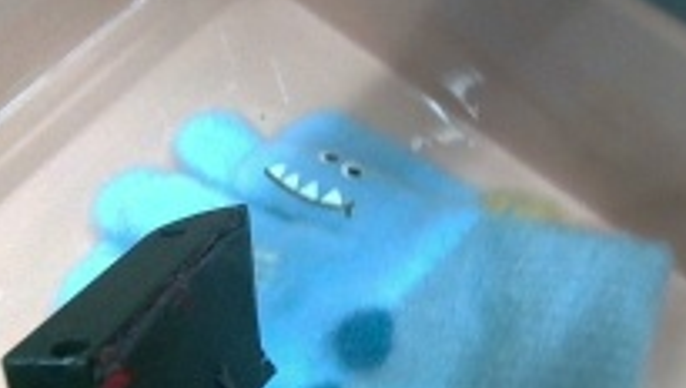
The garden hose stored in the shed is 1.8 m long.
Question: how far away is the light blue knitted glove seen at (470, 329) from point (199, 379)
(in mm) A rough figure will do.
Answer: ~79 mm.

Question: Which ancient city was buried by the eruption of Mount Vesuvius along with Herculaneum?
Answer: Pompeii

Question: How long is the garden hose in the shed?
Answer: The garden hose is 1.8 m long.

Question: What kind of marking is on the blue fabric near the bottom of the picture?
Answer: A darker blue spot

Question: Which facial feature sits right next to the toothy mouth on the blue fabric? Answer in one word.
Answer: Eyes

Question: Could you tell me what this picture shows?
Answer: A fuzzy light blue glove with a cartoon monster face lies on a pale brownish surface, with a dark gripper part in front of it.

